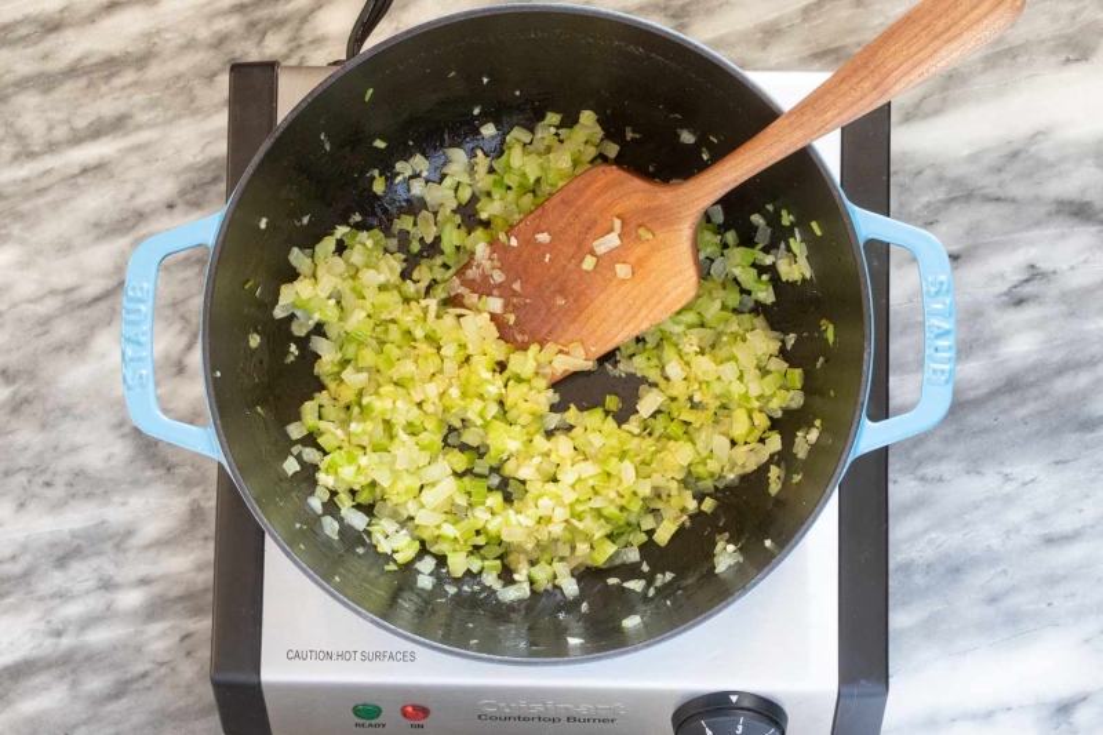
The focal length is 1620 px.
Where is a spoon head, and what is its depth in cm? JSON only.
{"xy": [607, 284], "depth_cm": 70.5}
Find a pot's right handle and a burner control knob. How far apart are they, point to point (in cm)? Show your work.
Pot's right handle: at (932, 331), depth ~ 62.2 cm
Burner control knob: at (730, 716), depth ~ 65.5 cm
Difference across the image ~ 17.1 cm
Depth difference = 65.5 - 62.2 = 3.3 cm
Distance = sqrt(difference across the image**2 + depth difference**2) = sqrt(17.1**2 + 3.3**2) = 17.4 cm
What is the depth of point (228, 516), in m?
0.684
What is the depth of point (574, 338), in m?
0.716
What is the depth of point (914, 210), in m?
0.784
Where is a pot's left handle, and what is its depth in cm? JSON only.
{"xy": [142, 337], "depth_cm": 62.5}
